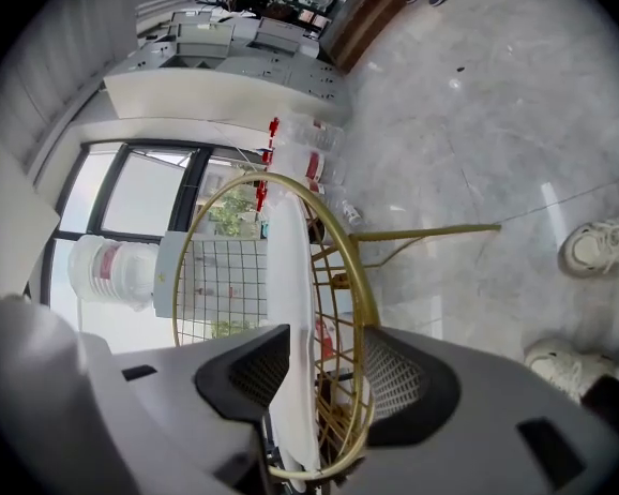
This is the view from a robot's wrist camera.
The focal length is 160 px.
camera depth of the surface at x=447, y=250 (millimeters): 405
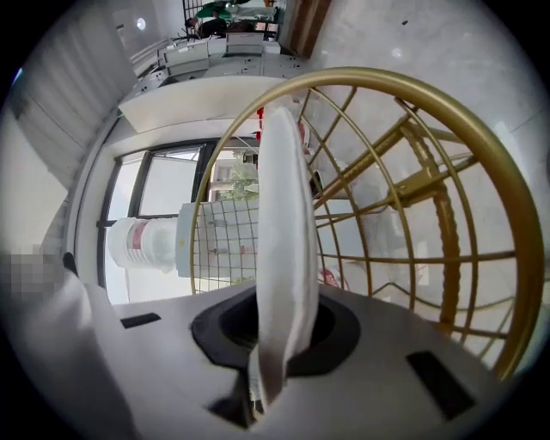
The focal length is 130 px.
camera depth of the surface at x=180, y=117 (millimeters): 850
